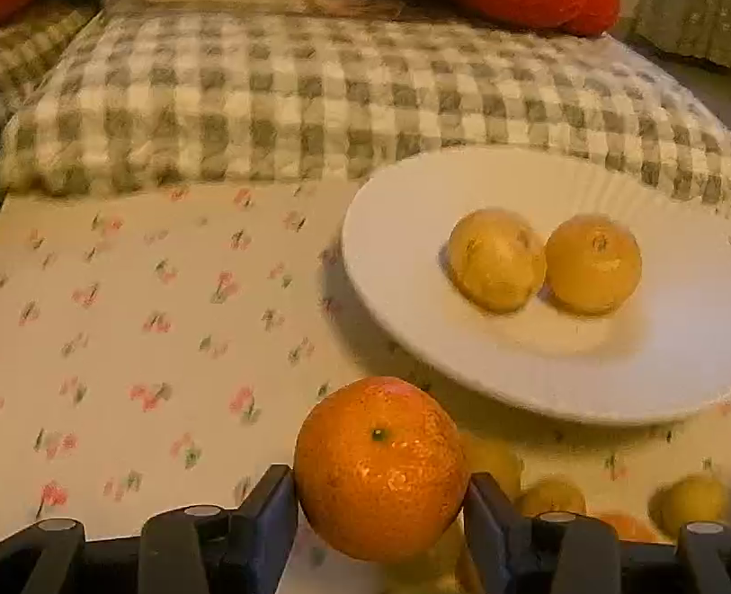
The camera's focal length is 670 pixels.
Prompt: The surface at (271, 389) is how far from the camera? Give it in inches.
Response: 11.1 in

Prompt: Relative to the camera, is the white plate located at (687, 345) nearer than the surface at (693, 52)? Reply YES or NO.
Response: YES

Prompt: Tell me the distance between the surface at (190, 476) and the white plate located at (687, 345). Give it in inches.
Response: 9.0 in

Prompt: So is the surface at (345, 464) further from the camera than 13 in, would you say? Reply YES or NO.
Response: NO

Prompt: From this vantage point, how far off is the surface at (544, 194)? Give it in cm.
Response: 37.4 cm

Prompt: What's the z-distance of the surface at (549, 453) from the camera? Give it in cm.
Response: 26.6 cm

